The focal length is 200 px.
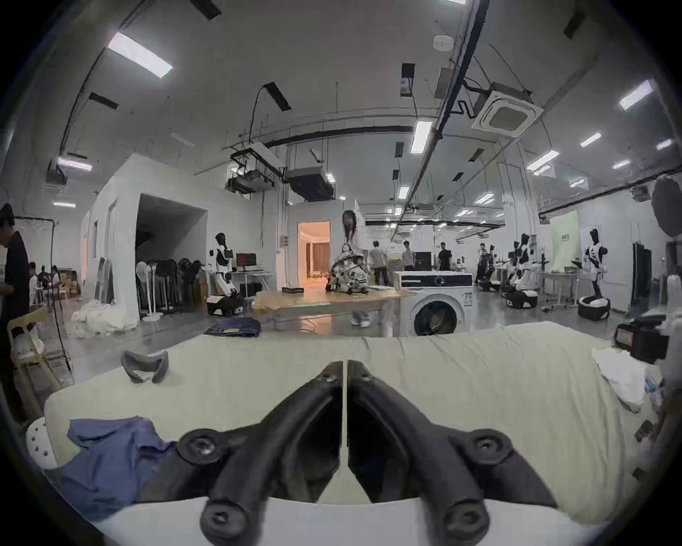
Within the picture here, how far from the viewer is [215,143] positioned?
16.478ft

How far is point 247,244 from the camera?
5.715 metres

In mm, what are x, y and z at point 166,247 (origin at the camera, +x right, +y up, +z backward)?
(-5120, 773, -4438)

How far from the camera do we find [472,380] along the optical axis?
47.3 centimetres

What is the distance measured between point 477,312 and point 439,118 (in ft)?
12.936

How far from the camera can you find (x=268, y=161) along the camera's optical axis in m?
4.103

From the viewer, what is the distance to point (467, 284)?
1.339 metres

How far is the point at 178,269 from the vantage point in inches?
147.48

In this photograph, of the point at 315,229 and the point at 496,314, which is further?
the point at 315,229

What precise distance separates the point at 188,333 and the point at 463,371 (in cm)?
319.9

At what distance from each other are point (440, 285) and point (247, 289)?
497.4cm

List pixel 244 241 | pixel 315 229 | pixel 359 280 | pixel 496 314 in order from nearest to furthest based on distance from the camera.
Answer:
pixel 359 280 → pixel 496 314 → pixel 244 241 → pixel 315 229

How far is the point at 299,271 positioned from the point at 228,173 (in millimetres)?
4102

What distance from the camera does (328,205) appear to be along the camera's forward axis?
6547 mm

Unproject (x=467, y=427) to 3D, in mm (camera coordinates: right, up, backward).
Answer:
(276, -336, -301)

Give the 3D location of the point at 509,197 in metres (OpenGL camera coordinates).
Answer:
(5.531, 2.512, -4.852)

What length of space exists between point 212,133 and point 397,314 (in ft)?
23.657

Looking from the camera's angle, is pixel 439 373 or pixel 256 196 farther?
pixel 256 196

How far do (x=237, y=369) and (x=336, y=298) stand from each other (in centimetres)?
67.3

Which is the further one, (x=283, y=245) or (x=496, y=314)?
(x=283, y=245)

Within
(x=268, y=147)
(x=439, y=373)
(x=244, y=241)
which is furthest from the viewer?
(x=244, y=241)

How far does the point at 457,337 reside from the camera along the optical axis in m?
0.837

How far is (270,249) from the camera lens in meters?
6.068
